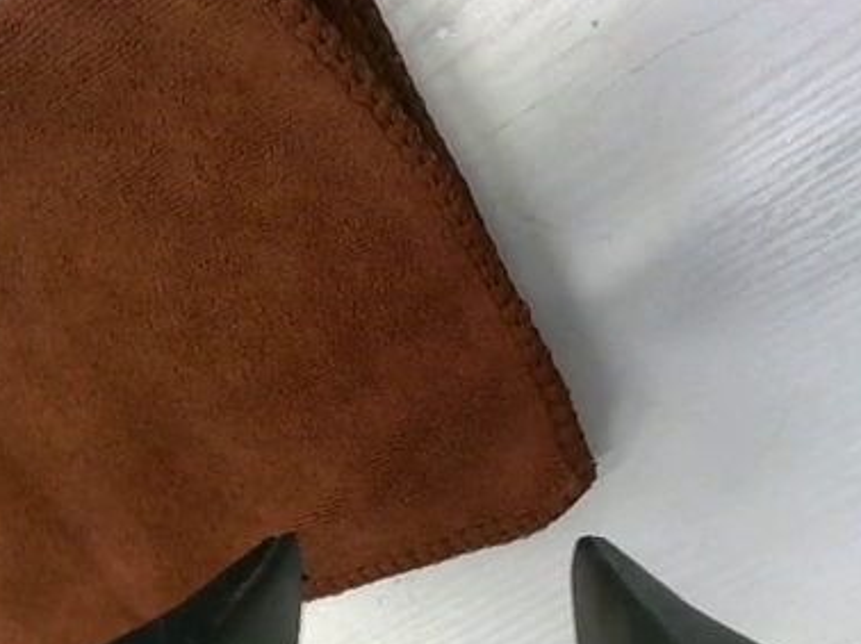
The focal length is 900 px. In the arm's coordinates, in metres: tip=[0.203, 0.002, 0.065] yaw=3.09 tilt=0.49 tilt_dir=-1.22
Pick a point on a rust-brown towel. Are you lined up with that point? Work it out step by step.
Rust-brown towel: pixel (135, 294)
Going straight down, the gripper lands at: (488, 434)
Error right in the picture ≈ -0.078 m
Error up in the picture ≈ 0.029 m
Picture right, in the arm's axes = (cos(yaw), sin(yaw)) = (cos(3.09), sin(3.09)) = (-0.999, 0.052)
Picture up, in the arm's axes = (-sin(yaw), cos(yaw)) = (-0.052, -0.999)
Move = error right · picture right + error up · picture up = -0.078 · (-0.999, 0.052) + 0.029 · (-0.052, -0.999) = (0.076, -0.033) m
Target = tip + move = (0.203, 0.002) + (0.076, -0.033) = (0.279, -0.031) m
Distance to move = √(0.076² + (-0.033)²) = 0.083 m
Lined up (within 0.02 m)? 0.083 ≥ 0.02, so no
